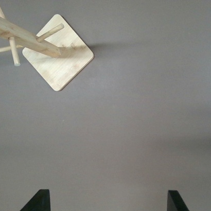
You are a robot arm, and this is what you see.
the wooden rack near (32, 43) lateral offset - Left by 183 mm.
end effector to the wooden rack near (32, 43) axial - 286 mm.
